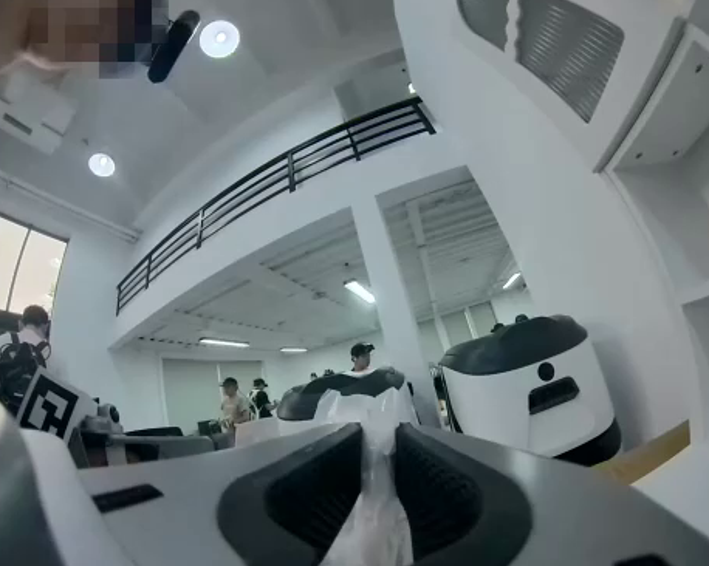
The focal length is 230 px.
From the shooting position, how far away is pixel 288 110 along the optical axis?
10.546ft

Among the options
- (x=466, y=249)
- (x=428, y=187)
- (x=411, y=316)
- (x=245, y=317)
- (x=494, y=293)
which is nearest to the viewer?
(x=411, y=316)

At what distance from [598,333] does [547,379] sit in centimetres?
42.9

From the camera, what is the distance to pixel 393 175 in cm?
185.8

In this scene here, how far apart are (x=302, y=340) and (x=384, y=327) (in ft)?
16.57

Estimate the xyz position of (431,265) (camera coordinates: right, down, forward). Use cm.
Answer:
(128.7, -31.7, 381.3)

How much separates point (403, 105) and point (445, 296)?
4.20m

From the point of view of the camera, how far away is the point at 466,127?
1.35 metres

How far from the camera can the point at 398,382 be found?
2.606 ft

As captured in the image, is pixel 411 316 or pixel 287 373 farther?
pixel 287 373

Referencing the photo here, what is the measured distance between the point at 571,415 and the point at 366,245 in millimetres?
1571

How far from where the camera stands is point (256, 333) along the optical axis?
5146mm

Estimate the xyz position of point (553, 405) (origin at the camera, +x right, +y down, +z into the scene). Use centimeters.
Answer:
(55.9, 34.1, 46.5)

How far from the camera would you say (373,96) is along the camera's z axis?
325.3 cm

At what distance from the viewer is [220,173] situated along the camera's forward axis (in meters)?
3.37

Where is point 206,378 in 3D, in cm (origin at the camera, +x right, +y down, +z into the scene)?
(-389.8, 236.1, 533.5)

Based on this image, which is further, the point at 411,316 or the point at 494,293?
the point at 494,293

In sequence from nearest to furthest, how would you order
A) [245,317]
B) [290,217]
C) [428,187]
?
[428,187], [290,217], [245,317]

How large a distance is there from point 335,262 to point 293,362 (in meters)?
4.26

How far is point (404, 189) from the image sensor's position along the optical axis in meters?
1.85

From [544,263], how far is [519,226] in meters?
0.28

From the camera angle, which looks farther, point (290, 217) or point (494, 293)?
point (494, 293)

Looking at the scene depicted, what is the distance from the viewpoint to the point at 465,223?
9.380 ft
